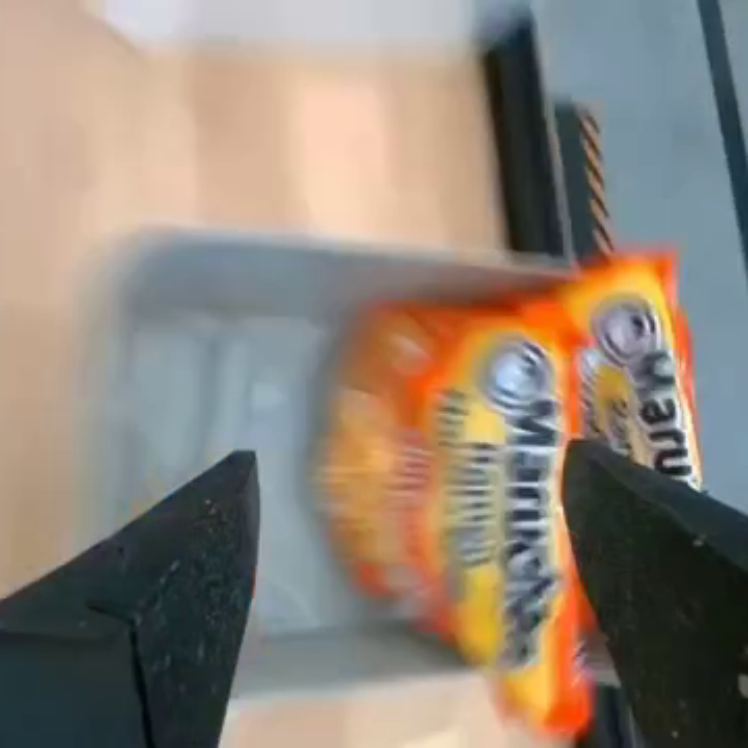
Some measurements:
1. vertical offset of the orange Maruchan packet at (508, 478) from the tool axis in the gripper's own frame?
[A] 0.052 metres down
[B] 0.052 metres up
[A] 0.052 metres down
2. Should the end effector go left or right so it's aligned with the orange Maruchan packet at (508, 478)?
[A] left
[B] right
[B] right
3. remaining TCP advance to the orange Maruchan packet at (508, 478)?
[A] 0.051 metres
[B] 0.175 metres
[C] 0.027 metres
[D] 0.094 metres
[D] 0.094 metres
